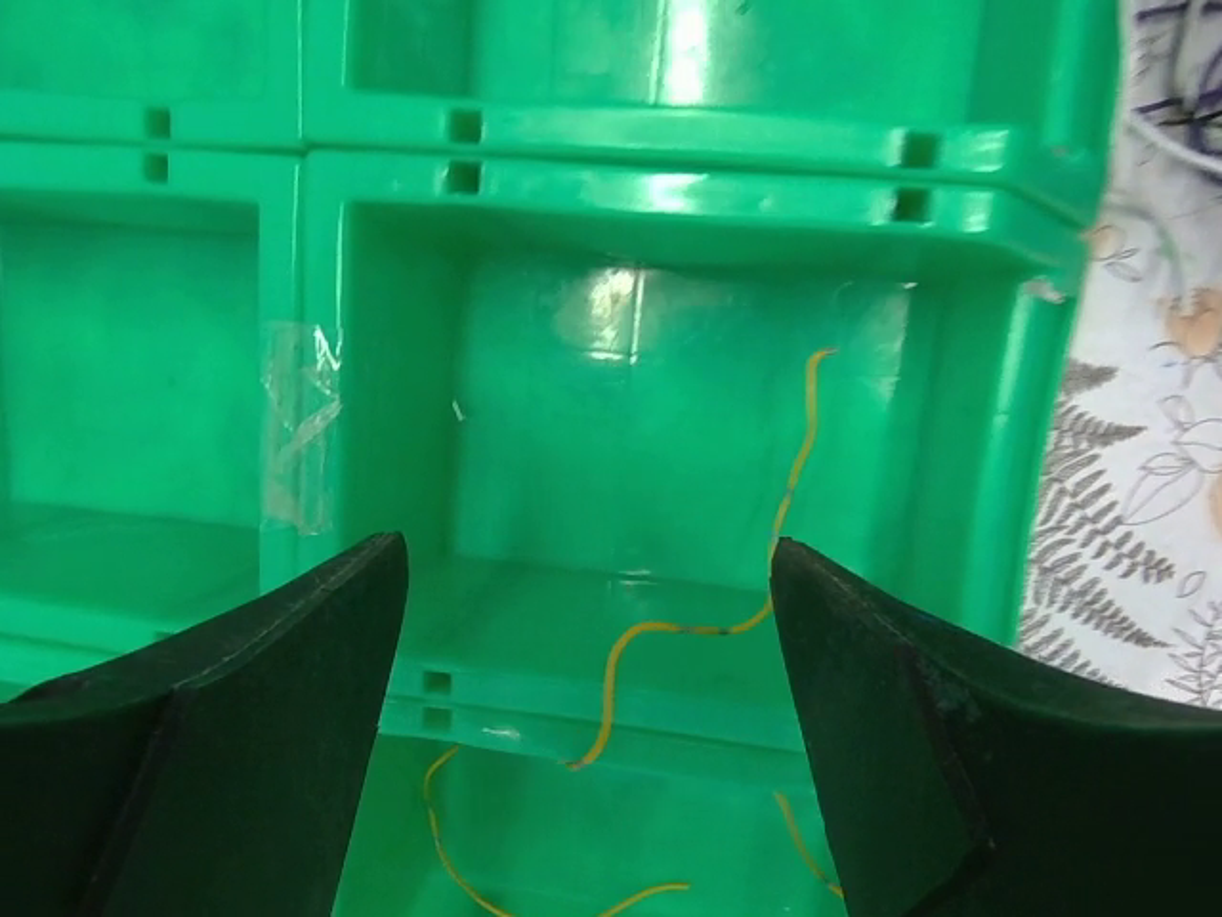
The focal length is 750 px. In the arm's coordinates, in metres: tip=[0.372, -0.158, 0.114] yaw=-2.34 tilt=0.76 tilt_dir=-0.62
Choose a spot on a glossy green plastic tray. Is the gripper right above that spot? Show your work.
Glossy green plastic tray: at (957, 90)
Spot straight below the gripper: (631, 487)
Gap right in the image ≈ 0.090 m
Gap up in the image ≈ 0.114 m
Image right, in the arm's axes = (cos(yaw), sin(yaw)) = (cos(-2.34), sin(-2.34)) = (-0.696, -0.718)
Image up, in the arm's axes = (-sin(yaw), cos(yaw)) = (0.718, -0.696)
Move = gap right × image right + gap up × image up = 0.090 × (-0.696, -0.718) + 0.114 × (0.718, -0.696) = (0.019, -0.144) m
Goal = tip + move = (0.372, -0.158) + (0.019, -0.144) = (0.391, -0.302) m
Length of the move = √(0.019² + (-0.144)²) = 0.145 m
Lined up (within 0.02 m)? 0.145 ≥ 0.02, so no
